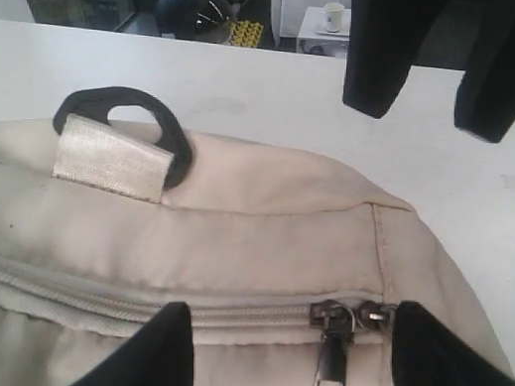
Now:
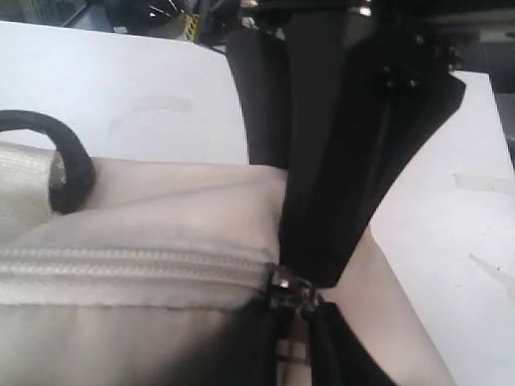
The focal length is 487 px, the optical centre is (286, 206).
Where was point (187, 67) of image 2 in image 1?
[240, 71]
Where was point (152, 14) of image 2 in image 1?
[199, 21]
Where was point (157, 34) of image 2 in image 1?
[204, 39]
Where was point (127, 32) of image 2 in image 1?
[176, 37]
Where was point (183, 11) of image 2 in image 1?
[228, 18]
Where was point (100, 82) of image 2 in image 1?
[160, 84]
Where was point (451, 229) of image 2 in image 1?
[500, 227]
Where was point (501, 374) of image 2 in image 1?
out of view
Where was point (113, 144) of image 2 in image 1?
hidden
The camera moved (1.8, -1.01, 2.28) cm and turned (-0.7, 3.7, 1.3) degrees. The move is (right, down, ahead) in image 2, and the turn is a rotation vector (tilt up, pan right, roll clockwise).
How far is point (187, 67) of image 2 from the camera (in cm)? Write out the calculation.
Match in image 1: (240, 71)
Lens distortion: small
With the camera's turn undone = (240, 71) rotated by (0.7, -3.7, -1.3) degrees = (205, 65)
Disparity in x = 205 - 187 = 18 px
Pixels from centre = 205 - 286 = -81 px
Depth = (focal length * move right - pixels from centre * move ahead) / disparity = (487 * 1.8 - (-81) * 2.28) / 18 = (876.6 - (-184.68)) / 18 = 1061.28 / 18 = 59.0 cm
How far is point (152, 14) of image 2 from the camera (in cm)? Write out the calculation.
Match in image 1: (199, 21)
Lens distortion: small
With the camera's turn undone = (199, 21) rotated by (0.7, -3.7, -1.3) degrees = (161, 14)
Disparity in x = 161 - 152 = 9 px, too small to triangulate
Depth ~ 153.6 cm
